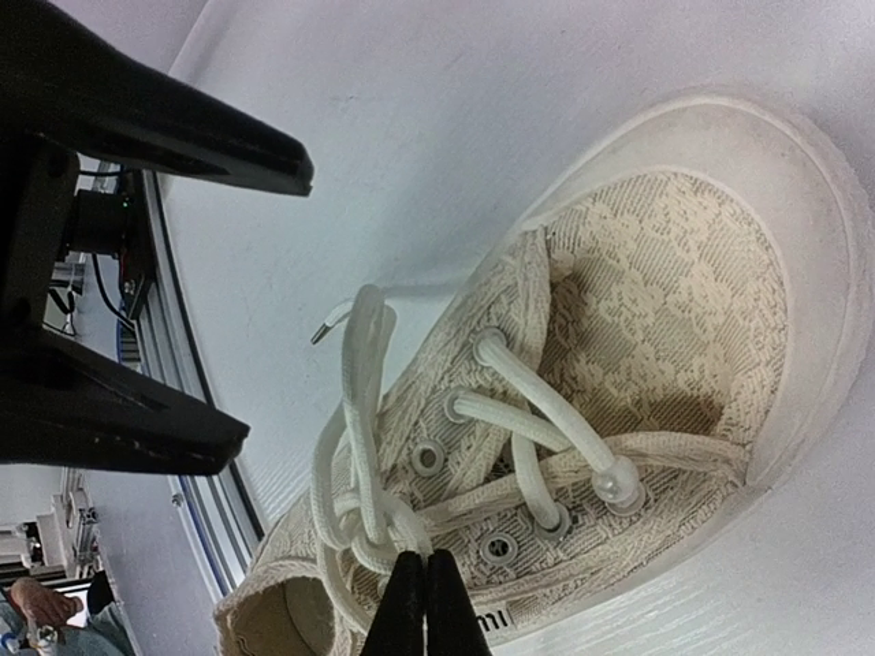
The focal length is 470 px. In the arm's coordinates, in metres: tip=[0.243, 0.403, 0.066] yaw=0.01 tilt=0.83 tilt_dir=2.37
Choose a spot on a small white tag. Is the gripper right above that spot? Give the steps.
Small white tag: at (496, 615)
Going straight down, the gripper lands at: (437, 564)
Offset right in the picture ≈ 0.008 m
Offset up in the picture ≈ -0.017 m
Picture right, in the arm's axes = (cos(yaw), sin(yaw)) = (cos(0.01), sin(0.01)) = (1.000, 0.010)
Picture up, in the arm's axes = (-sin(yaw), cos(yaw)) = (-0.010, 1.000)
Move = offset right · picture right + offset up · picture up = 0.008 · (1.000, 0.010) + (-0.017) · (-0.010, 1.000) = (0.008, -0.017) m
Goal = tip + move = (0.243, 0.403) + (0.008, -0.017) = (0.251, 0.386) m
Distance to move = √(0.008² + (-0.017)²) = 0.019 m
Lined up (within 0.02 m)? 0.019 < 0.02, so yes
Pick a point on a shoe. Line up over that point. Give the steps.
Shoe: at (645, 354)
Going straight down, the gripper lands at: (437, 564)
Offset right in the picture ≈ 0.036 m
Offset up in the picture ≈ 0.046 m
Picture right, in the arm's axes = (cos(yaw), sin(yaw)) = (cos(0.01), sin(0.01)) = (1.000, 0.010)
Picture up, in the arm's axes = (-sin(yaw), cos(yaw)) = (-0.010, 1.000)
Move = offset right · picture right + offset up · picture up = 0.036 · (1.000, 0.010) + 0.046 · (-0.010, 1.000) = (0.036, 0.046) m
Goal = tip + move = (0.243, 0.403) + (0.036, 0.046) = (0.279, 0.449) m
Distance to move = √(0.036² + 0.046²) = 0.058 m
Lined up already (within 0.02 m)? 0.058 ≥ 0.02, so no
